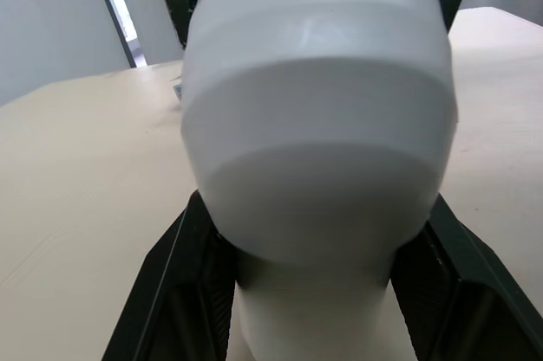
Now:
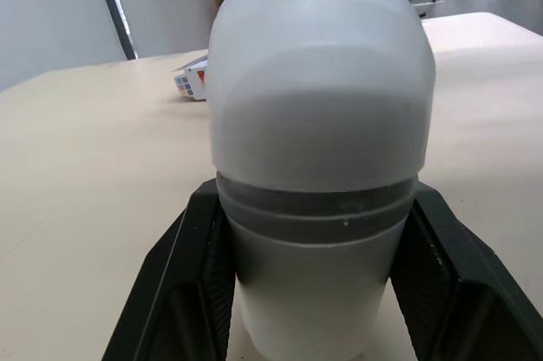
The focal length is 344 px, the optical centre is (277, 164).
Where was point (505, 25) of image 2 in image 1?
[508, 19]
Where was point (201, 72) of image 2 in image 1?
hidden
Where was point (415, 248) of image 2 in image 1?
on the gripper
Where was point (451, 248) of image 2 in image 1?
on the gripper
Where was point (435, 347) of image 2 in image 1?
on the gripper
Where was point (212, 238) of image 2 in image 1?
on the gripper
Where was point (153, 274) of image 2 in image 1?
on the gripper
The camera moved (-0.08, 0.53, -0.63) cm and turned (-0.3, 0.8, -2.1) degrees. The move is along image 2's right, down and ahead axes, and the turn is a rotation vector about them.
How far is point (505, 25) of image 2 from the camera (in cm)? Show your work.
Same point in image 1: (508, 19)
Lens distortion: small
Without the rotation = (508, 19) rotated by (0.3, -0.8, 2.1) degrees = (507, 27)
Parallax in x = 507 - 505 = 2 px, too small to triangulate
Depth ≈ 44.3 cm
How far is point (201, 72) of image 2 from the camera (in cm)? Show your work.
Same point in image 1: hidden, so can't triangulate
Depth ≈ 34.3 cm
